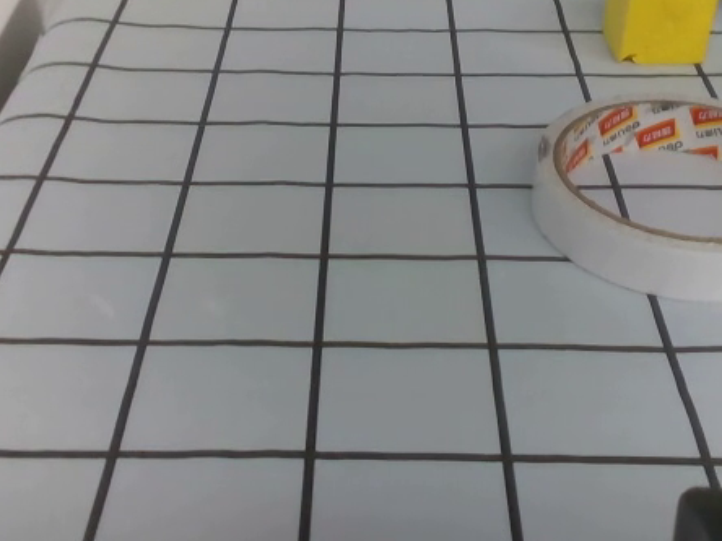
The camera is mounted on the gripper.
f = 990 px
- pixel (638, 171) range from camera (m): 0.357
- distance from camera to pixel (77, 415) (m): 0.261
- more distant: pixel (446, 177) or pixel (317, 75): pixel (317, 75)
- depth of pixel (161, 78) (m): 0.415
